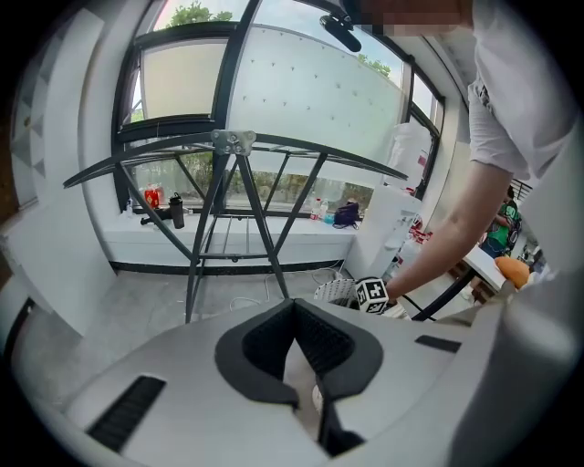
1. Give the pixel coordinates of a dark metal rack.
<236, 144>
